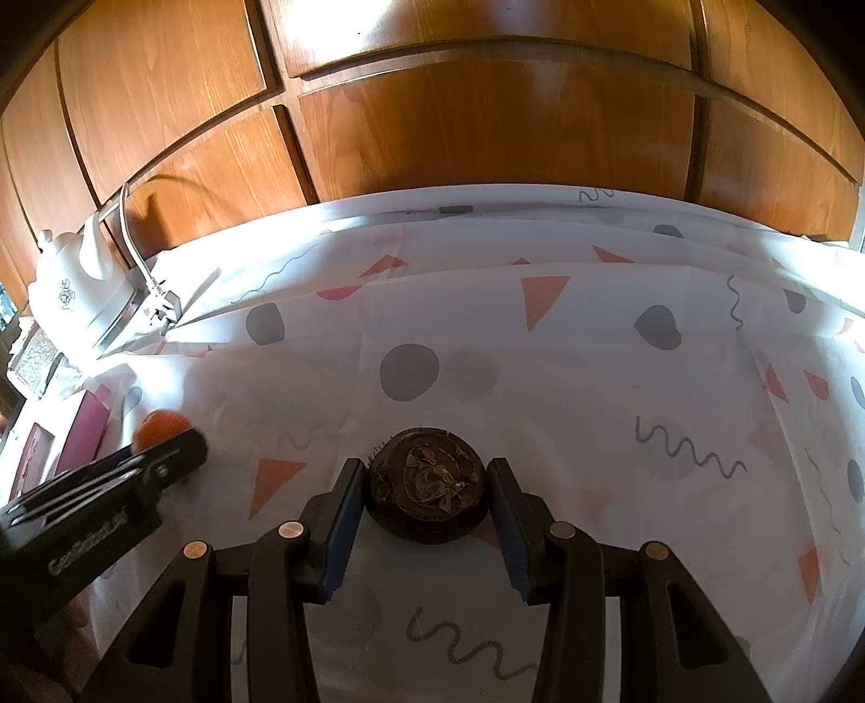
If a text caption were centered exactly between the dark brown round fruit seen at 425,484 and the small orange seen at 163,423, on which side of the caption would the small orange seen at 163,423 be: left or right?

left

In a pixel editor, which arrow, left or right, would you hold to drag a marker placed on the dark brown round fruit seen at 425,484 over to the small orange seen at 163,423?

left

